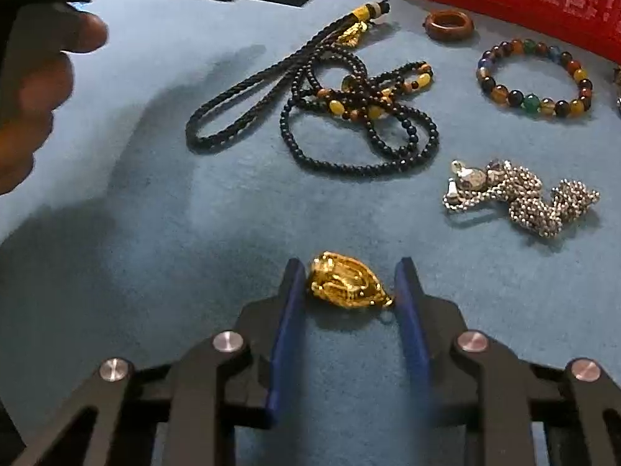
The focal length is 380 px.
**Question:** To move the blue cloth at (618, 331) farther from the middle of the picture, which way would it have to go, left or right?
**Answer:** Right

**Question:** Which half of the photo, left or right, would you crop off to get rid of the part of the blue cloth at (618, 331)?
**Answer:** Right

